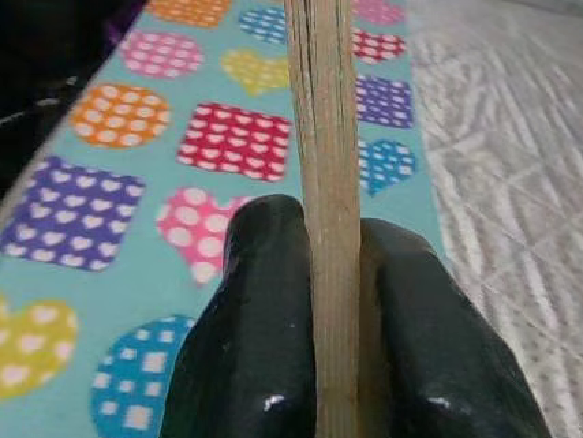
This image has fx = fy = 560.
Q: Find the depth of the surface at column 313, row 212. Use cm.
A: Along the camera's viewing axis, the surface at column 313, row 212 is 8.2 cm out.
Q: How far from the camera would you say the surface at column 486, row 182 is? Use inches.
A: In camera coordinates, the surface at column 486, row 182 has a depth of 29.5 in.
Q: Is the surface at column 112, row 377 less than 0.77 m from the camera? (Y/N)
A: Y
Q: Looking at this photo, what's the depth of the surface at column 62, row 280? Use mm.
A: The surface at column 62, row 280 sits 523 mm from the camera.
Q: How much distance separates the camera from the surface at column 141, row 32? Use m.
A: Relative to the camera, the surface at column 141, row 32 sits at a depth of 0.860 m.
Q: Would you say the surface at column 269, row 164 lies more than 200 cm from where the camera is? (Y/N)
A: N
